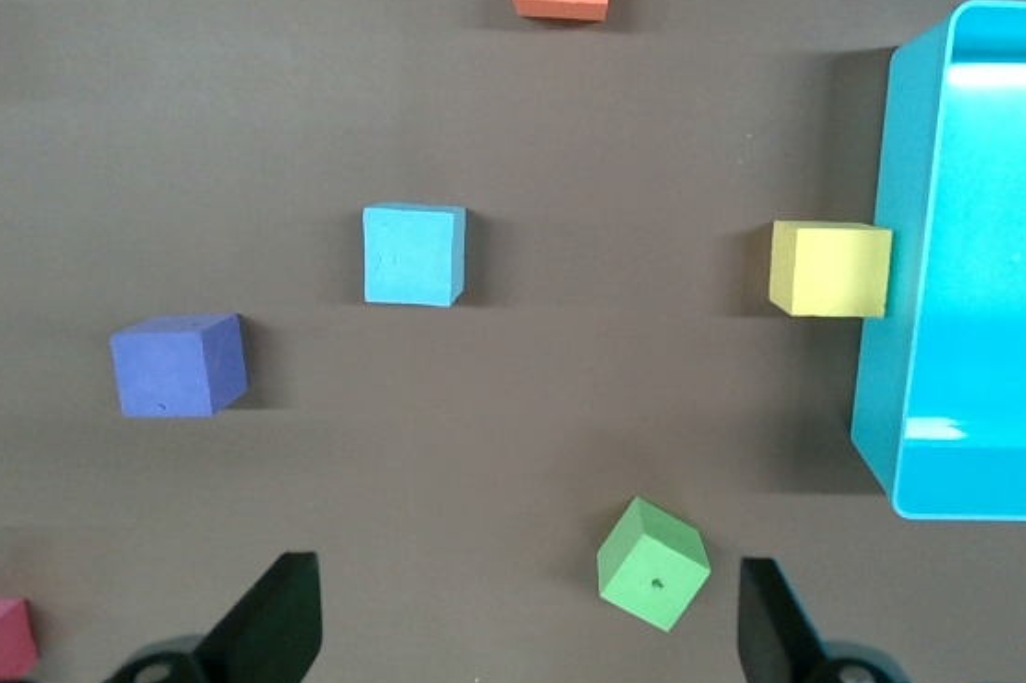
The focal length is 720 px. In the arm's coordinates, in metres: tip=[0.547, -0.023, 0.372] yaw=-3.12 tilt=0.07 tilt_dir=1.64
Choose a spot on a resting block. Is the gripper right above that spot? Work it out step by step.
Resting block: pixel (654, 564)
Where the gripper would land: (561, 299)
Error right in the image ≈ 0.065 m
Error up in the image ≈ -0.187 m
Image right, in the arm's axes = (cos(yaw), sin(yaw)) = (cos(-3.12), sin(-3.12)) = (-1.000, -0.022)
Image up, in the arm's axes = (-sin(yaw), cos(yaw)) = (0.022, -1.000)
Move = error right × image right + error up × image up = 0.065 × (-1.000, -0.022) + (-0.187) × (0.022, -1.000) = (-0.069, 0.186) m
New position = tip + move = (0.547, -0.023) + (-0.069, 0.186) = (0.478, 0.163) m
Length of the move = √((-0.069)² + 0.186²) = 0.198 m
Lined up (within 0.02 m)? 0.198 ≥ 0.02, so no
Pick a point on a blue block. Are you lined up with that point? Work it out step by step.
Blue block: pixel (413, 238)
Where the gripper would land: (561, 299)
Error right in the image ≈ -0.096 m
Error up in the image ≈ 0.053 m
Image right, in the arm's axes = (cos(yaw), sin(yaw)) = (cos(-3.12), sin(-3.12)) = (-1.000, -0.022)
Image up, in the arm's axes = (-sin(yaw), cos(yaw)) = (0.022, -1.000)
Move = error right × image right + error up × image up = -0.096 × (-1.000, -0.022) + 0.053 × (0.022, -1.000) = (0.097, -0.051) m
New position = tip + move = (0.547, -0.023) + (0.097, -0.051) = (0.644, -0.074) m
Length of the move = √(0.097² + (-0.051)²) = 0.110 m
Lined up (within 0.02 m)? 0.110 ≥ 0.02, so no
